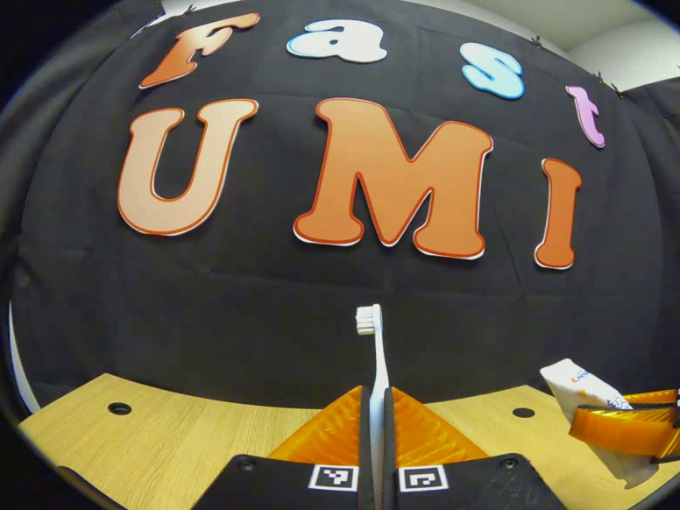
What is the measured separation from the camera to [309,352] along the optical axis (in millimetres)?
523

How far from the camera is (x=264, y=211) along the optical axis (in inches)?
19.58

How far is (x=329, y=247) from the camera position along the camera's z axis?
512 mm

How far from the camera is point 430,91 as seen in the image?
53.9 centimetres

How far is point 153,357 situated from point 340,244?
1.672 feet

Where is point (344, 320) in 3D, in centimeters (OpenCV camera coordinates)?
(0.8, 14.2, 52.6)

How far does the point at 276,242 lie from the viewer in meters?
0.50

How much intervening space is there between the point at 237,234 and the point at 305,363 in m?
0.31

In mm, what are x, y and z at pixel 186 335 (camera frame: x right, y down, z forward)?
(-322, 181, 494)

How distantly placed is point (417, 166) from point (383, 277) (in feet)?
0.84

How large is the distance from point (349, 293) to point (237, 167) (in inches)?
13.71

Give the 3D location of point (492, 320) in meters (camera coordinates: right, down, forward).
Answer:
(0.353, 0.173, 0.566)

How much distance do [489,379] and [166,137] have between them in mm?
1010

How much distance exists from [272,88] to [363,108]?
0.685 ft

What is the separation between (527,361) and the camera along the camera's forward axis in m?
0.59

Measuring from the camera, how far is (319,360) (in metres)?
0.53

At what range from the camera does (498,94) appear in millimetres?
551

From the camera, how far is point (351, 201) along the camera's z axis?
19.86 inches
